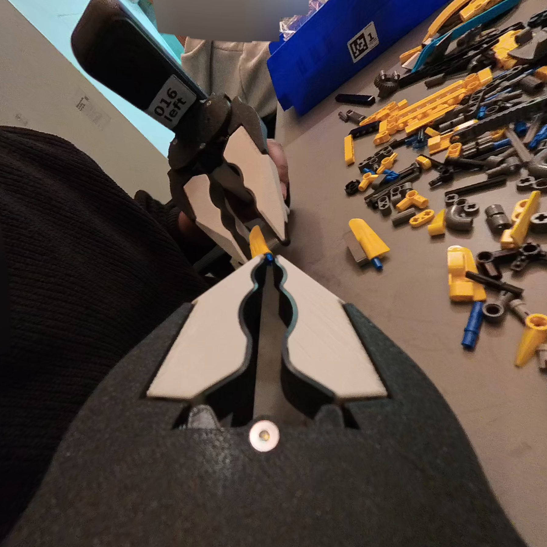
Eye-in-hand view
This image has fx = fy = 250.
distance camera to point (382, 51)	40.1 cm
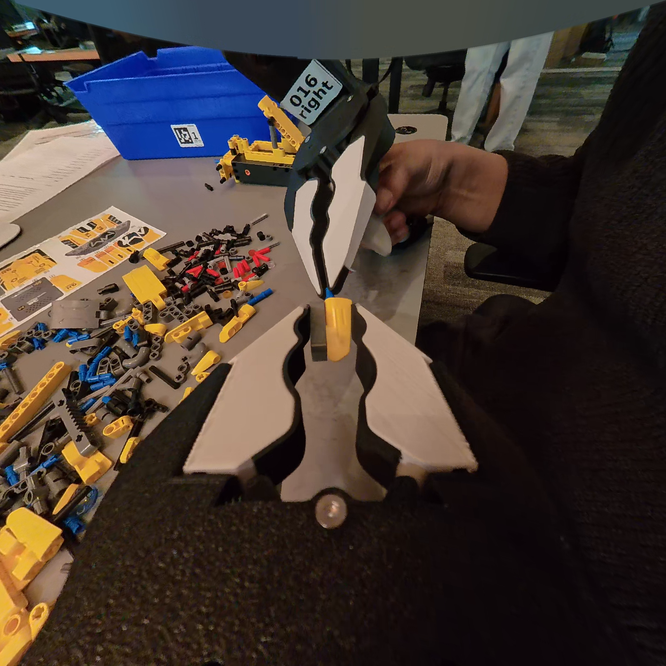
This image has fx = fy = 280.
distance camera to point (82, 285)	28.4 cm
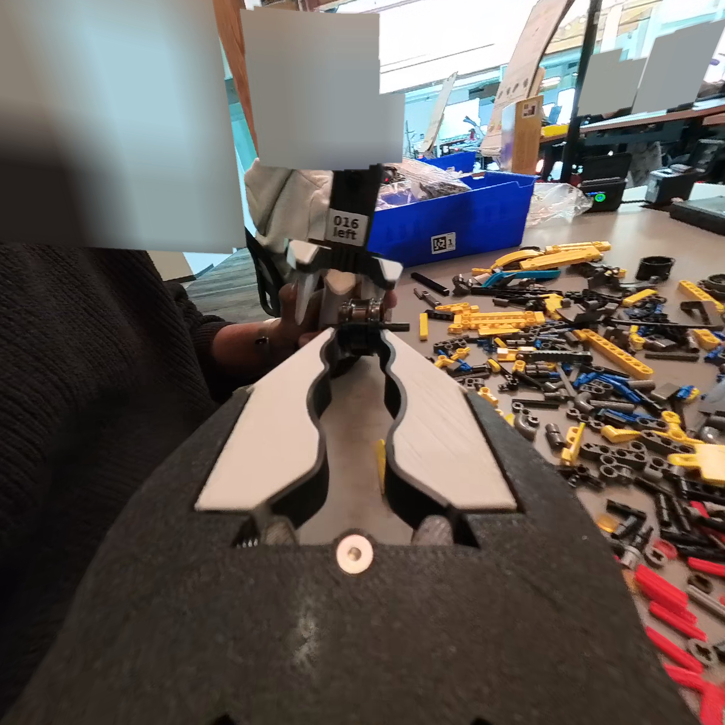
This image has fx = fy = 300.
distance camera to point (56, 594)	15.6 cm
